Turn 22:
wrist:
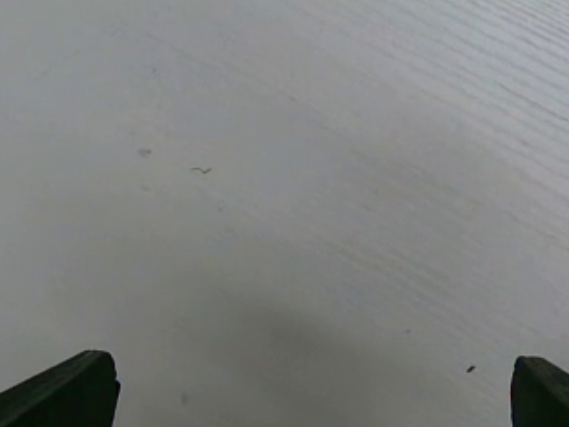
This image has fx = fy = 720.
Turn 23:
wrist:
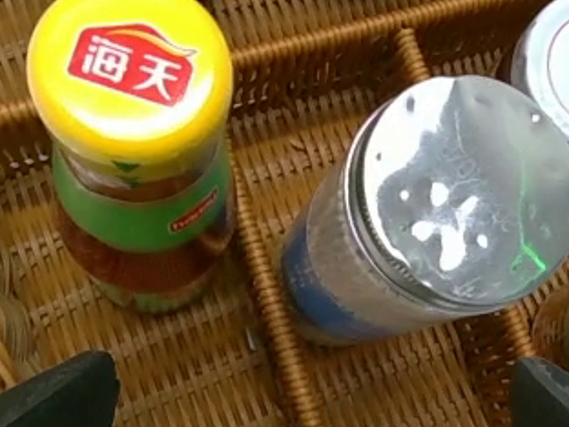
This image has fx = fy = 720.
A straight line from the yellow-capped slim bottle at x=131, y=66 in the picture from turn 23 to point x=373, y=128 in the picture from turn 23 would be 6.8 cm long.
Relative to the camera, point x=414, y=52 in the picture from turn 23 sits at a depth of 28.7 cm.
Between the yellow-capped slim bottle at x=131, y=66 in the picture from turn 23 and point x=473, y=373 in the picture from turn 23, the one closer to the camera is the yellow-capped slim bottle at x=131, y=66 in the picture from turn 23.
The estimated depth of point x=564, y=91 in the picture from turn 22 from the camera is 27.0 cm.
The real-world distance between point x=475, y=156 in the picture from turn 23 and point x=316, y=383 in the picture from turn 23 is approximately 16.3 cm.
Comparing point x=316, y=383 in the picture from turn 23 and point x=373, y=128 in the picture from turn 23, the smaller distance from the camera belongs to point x=373, y=128 in the picture from turn 23.
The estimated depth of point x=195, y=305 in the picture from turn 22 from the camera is 30.3 cm.
